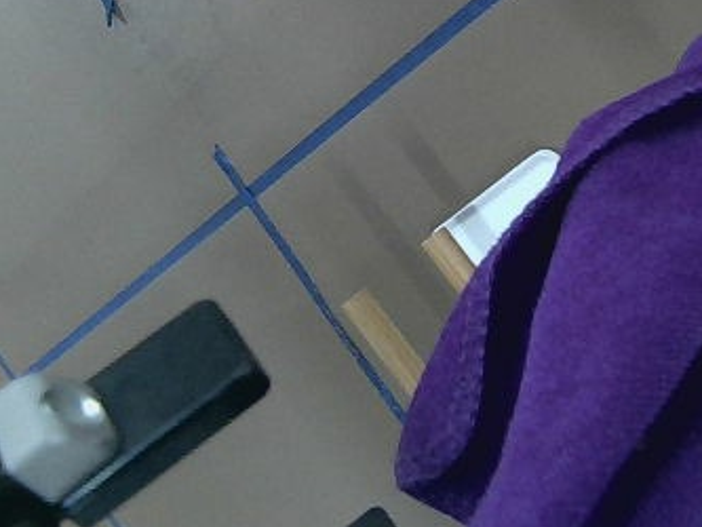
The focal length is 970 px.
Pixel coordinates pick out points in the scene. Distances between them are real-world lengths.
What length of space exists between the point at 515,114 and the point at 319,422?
0.32 m

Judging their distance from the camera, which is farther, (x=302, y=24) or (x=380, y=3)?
(x=302, y=24)

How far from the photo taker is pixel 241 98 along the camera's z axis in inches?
25.91

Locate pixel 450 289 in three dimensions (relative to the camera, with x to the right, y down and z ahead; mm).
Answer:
(64, 17, 627)

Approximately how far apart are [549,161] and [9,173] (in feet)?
1.65

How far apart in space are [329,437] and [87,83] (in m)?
0.32

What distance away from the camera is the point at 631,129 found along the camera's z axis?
224 mm

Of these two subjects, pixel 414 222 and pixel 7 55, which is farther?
pixel 7 55

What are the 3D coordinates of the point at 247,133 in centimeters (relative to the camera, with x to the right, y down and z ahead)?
(-7.0, -8.9, 67.0)

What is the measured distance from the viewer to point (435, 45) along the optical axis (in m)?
0.55

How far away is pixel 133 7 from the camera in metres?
0.68

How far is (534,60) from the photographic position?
0.52m

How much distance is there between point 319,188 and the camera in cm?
65.4

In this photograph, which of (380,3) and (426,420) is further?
(380,3)

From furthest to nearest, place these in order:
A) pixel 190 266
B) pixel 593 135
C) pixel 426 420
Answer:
pixel 190 266
pixel 426 420
pixel 593 135

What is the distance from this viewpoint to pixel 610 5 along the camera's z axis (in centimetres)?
48.4

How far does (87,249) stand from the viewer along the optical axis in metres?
0.83

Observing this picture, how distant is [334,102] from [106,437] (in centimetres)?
41.9

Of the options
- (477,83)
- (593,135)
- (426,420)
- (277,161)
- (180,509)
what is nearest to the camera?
(593,135)

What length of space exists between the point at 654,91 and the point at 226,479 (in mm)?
697

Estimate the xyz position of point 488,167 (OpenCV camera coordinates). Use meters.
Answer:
(0.081, -0.057, 0.570)

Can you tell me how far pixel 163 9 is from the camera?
663mm

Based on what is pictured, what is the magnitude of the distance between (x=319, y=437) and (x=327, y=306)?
122mm
